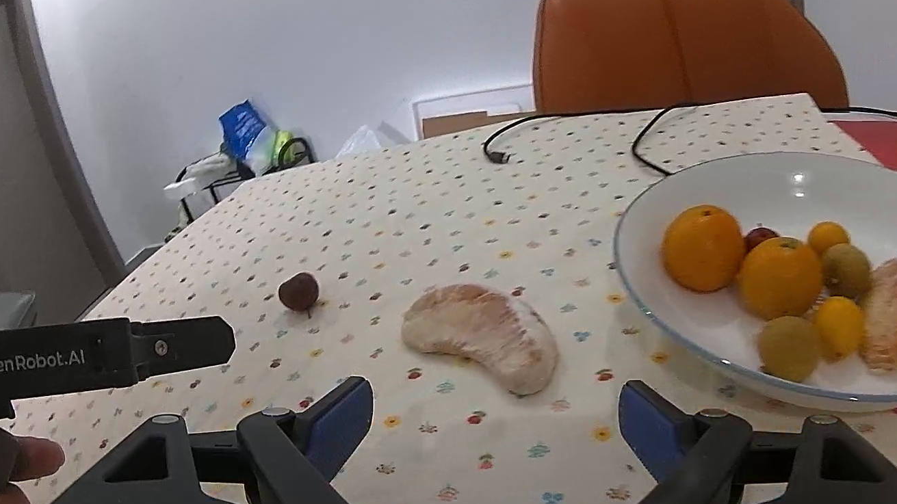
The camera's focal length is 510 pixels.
(1) Sorting the image centre and the white bowl located at 814,391 by x descending, which comes first, the centre or the object?
Solution: the object
(2) To slide the white bowl located at 814,391 away from the centre of the photo, which side of it should I push, right or left?
Solution: left
